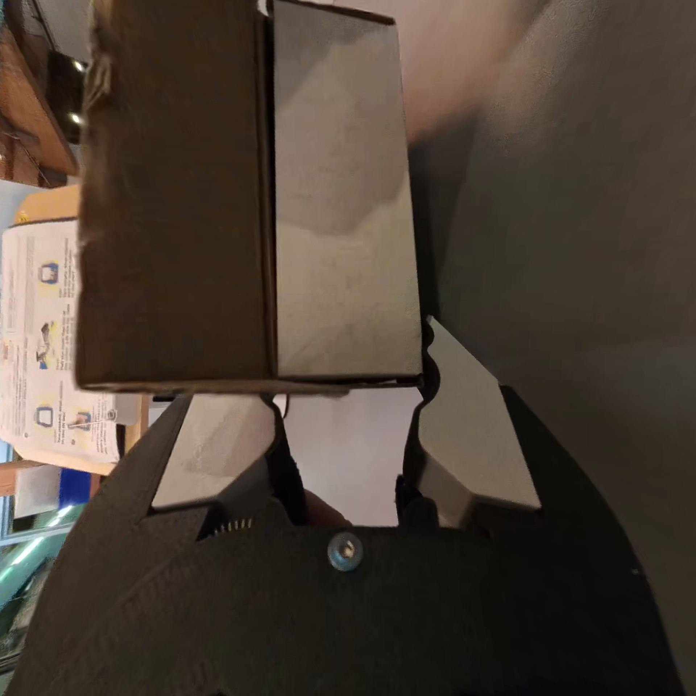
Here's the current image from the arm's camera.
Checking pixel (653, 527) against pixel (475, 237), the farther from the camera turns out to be pixel (475, 237).
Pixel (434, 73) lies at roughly 15 centimetres from the camera.
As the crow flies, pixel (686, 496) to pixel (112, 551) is 13 centimetres.
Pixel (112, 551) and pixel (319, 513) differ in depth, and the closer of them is pixel (112, 551).
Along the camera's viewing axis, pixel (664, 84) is 8 centimetres out.
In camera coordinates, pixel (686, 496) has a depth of 7 centimetres.
